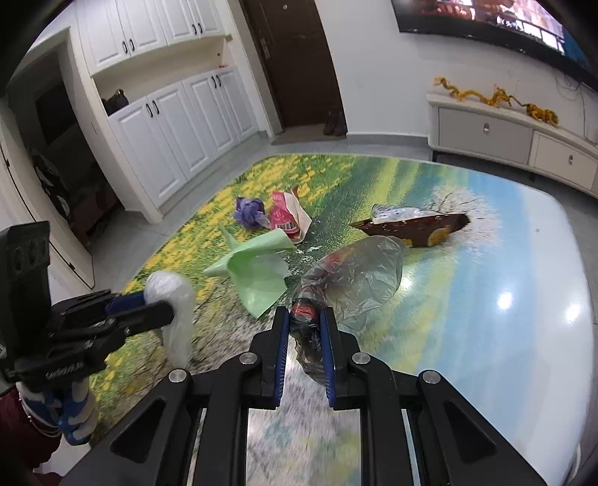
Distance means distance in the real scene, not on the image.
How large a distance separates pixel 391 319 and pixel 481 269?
102 mm

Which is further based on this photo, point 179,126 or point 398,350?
point 179,126

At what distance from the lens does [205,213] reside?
1.214ft

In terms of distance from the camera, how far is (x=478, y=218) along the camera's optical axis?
0.671 feet

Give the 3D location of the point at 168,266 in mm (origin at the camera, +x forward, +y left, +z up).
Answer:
(293, 194, -17)

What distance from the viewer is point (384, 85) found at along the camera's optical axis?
112.5 cm

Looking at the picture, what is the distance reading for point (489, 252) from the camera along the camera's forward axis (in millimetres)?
173

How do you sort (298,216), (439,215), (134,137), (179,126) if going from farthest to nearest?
(179,126), (134,137), (298,216), (439,215)

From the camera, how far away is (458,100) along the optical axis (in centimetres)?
83.2

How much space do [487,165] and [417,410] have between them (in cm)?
160.8

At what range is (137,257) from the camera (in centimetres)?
133.5

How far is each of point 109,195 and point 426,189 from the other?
325.1 centimetres

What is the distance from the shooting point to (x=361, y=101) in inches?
50.97

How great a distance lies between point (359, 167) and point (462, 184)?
0.524 feet

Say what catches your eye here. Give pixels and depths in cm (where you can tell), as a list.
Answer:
- pink wrapper (284,219): 25.0 cm
- film wad (181,324)
- clear bag (355,280)
- table (505,243)

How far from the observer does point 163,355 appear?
190mm

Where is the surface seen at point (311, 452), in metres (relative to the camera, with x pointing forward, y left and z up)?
(0.110, -0.006, -0.129)

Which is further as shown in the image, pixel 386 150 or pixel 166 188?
pixel 166 188
